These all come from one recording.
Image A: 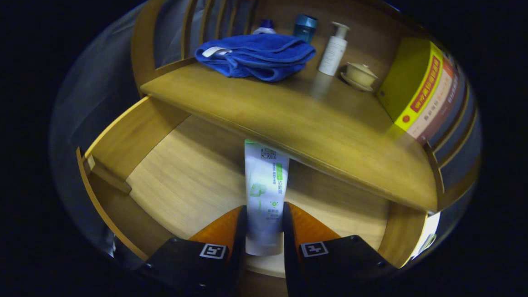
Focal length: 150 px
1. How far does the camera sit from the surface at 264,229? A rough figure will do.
0.11 meters
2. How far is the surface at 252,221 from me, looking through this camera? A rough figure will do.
0.11 meters
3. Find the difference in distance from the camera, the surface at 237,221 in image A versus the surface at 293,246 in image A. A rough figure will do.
0.04 meters
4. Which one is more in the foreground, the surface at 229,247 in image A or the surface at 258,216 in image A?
The surface at 229,247 in image A
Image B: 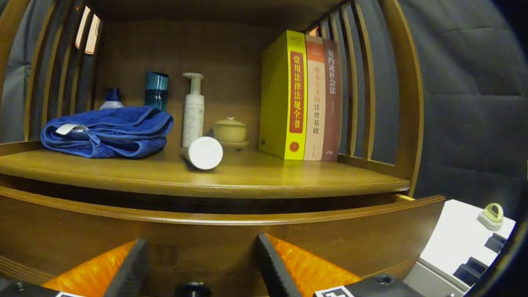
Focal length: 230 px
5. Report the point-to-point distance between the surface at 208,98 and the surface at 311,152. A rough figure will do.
0.34 meters
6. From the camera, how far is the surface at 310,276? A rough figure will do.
0.10 meters
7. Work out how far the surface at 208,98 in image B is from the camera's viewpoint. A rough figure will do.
0.63 meters
